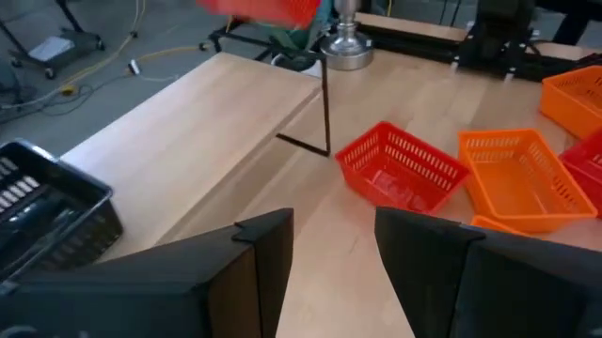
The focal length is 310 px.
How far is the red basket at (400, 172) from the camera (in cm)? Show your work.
True span ≈ 16.3 cm
Edge pixels: (349, 145), (446, 199)
Apparent span = √((446 − 349)² + (199 − 145)²) = 111 px
Distance from the camera = focal length × true span ÷ apparent span = 310 × 16.3 ÷ 111 = 45.5 cm
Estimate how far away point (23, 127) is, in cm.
170.0
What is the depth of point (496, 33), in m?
0.607
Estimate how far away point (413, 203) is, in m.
0.444
